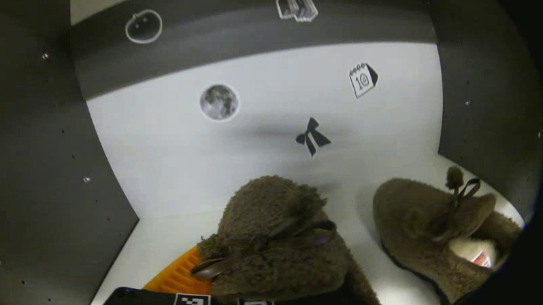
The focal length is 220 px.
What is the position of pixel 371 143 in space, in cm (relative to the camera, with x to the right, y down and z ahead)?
(12.9, -1.1, 25.8)

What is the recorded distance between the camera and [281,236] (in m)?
0.100

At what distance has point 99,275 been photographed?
0.137 m

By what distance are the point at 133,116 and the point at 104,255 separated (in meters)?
0.183

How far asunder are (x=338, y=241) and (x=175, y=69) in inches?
8.30

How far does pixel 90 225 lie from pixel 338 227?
0.266 meters

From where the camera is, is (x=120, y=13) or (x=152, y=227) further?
(x=152, y=227)

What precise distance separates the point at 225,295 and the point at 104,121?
0.767 feet

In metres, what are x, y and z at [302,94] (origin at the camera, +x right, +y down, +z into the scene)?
(0.034, -0.068, 0.217)

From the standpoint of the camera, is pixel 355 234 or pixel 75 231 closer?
pixel 75 231

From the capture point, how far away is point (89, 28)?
5.40 inches

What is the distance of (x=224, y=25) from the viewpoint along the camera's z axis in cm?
17.4

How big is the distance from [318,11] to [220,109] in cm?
16.2

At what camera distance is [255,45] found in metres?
0.188

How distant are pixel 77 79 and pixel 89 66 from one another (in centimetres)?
2.4

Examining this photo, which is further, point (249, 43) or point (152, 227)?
point (152, 227)

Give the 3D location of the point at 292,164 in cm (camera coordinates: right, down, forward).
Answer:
(2.5, 1.5, 25.0)

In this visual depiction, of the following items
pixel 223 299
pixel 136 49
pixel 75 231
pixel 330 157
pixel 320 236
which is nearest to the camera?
pixel 223 299

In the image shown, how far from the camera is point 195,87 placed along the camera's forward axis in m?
0.196

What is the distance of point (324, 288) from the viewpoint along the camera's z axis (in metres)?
0.074

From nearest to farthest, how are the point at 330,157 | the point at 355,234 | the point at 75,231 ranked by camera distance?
the point at 75,231 → the point at 355,234 → the point at 330,157

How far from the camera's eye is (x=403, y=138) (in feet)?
0.870

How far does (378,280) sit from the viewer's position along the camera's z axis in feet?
0.471
